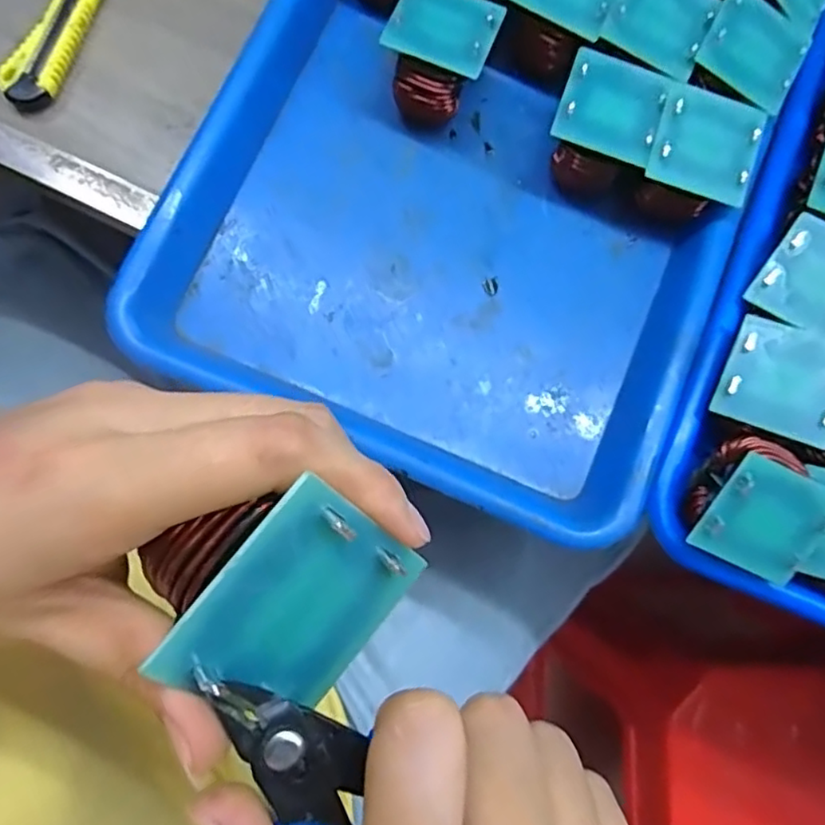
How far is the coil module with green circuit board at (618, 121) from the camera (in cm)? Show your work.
Edges: (626, 61), (581, 196)
Actual size: about 6.9 cm
Size in the image = sqrt((626 - 581)^2 + (196 - 61)^2) = 142 px
Focal length: about 620 px
Distance = focal length * actual size / size in the image = 620 * 6.9 / 142 = 30.1 cm
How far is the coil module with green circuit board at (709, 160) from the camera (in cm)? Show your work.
Edges: (716, 93), (676, 221)
Actual size: about 6.4 cm
Size in the image = sqrt((716 - 676)^2 + (221 - 93)^2) = 134 px
Distance = focal length * actual size / size in the image = 620 * 6.4 / 134 = 29.6 cm
